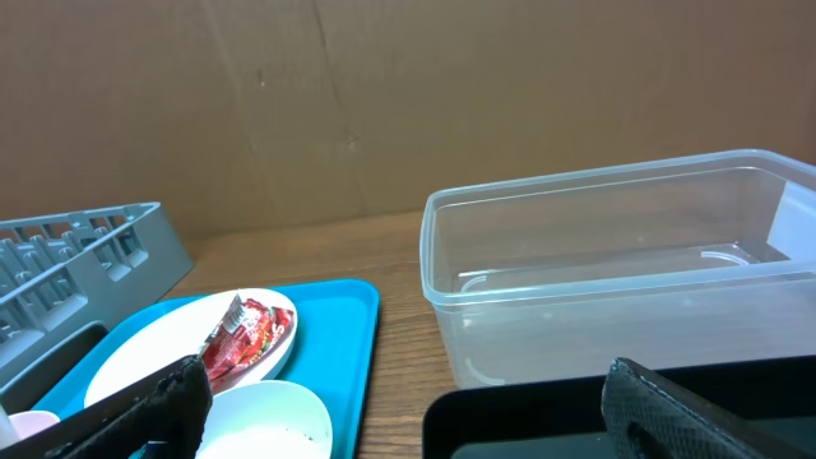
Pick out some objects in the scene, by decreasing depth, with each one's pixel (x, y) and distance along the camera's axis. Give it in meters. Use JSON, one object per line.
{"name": "white plate", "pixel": [180, 333], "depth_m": 0.435}
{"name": "gray dish rack", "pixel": [63, 276], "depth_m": 0.427}
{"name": "clear plastic container", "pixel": [710, 258], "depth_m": 0.399}
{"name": "red snack packet", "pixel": [249, 330], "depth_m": 0.395}
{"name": "blue tray", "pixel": [332, 349], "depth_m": 0.382}
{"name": "white bowl", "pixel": [274, 420], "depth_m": 0.293}
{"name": "black plastic bin", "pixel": [561, 418], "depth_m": 0.261}

